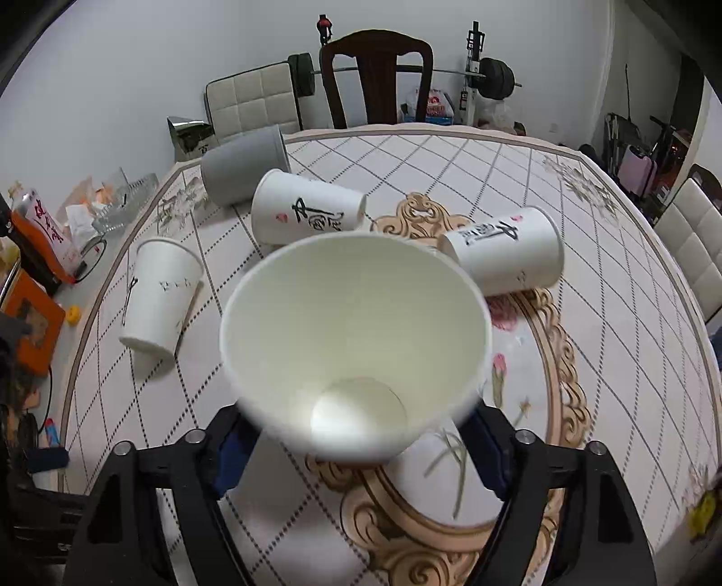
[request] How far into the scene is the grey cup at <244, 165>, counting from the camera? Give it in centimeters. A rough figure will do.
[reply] 26
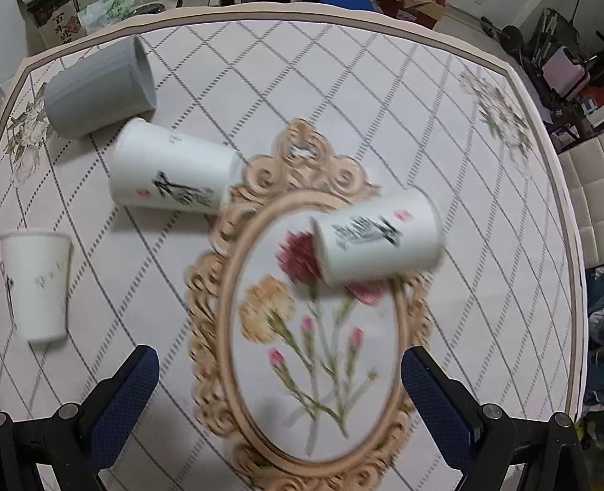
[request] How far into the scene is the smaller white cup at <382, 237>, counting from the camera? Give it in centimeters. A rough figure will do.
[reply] 20
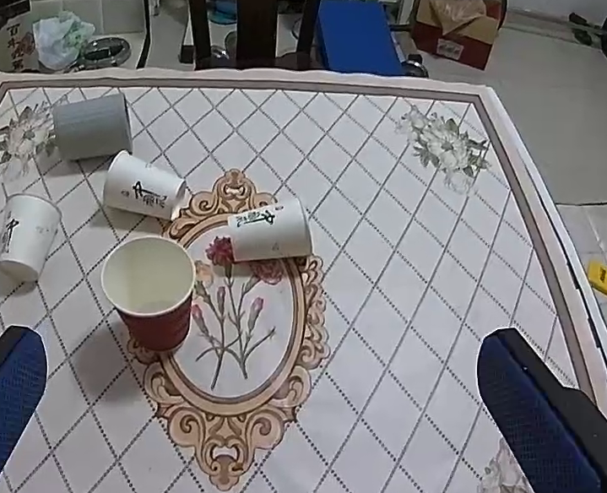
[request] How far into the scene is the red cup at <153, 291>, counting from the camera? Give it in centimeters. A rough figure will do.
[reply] 48
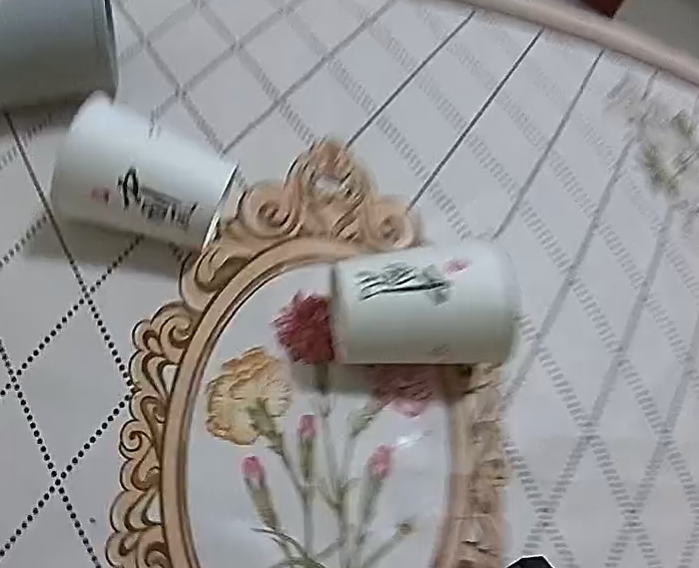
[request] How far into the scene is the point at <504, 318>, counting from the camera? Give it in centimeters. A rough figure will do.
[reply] 30
